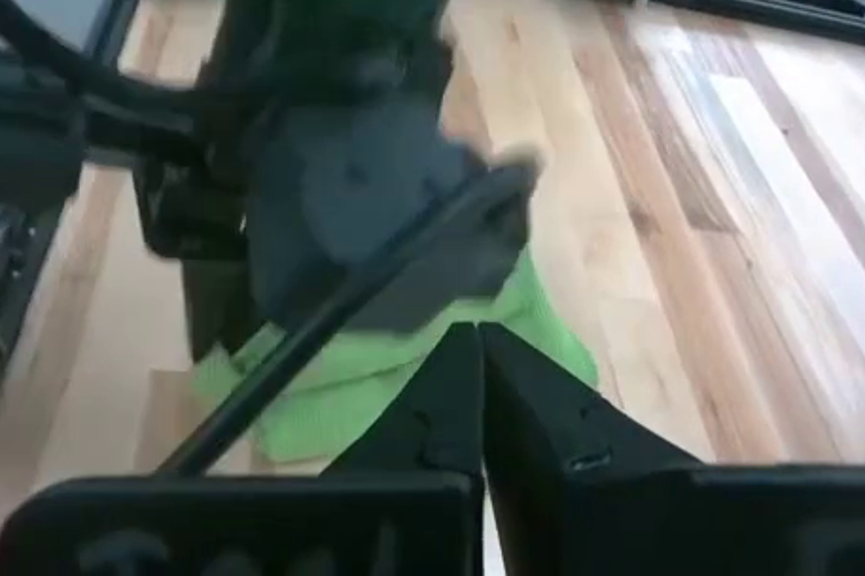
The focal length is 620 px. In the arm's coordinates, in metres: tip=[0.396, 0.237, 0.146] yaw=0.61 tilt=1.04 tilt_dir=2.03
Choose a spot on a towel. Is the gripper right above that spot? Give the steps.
Towel: at (339, 395)
Spot straight below the gripper: (331, 543)
Gap right in the image ≈ -0.002 m
Gap up in the image ≈ 0.059 m
Image right, in the arm's axes = (cos(yaw), sin(yaw)) = (cos(0.61), sin(0.61)) = (0.820, 0.573)
Image up, in the arm's axes = (-sin(yaw), cos(yaw)) = (-0.573, 0.820)
Move = gap right * image right + gap up * image up = -0.002 * (0.820, 0.573) + 0.059 * (-0.573, 0.820) = (-0.035, 0.047) m
Target = tip + move = (0.396, 0.237) + (-0.035, 0.047) = (0.361, 0.284) m
Distance to move = sqrt((-0.035)^2 + 0.047^2) = 0.059 m
Lined up (within 0.02 m)? 0.059 >= 0.02, so no
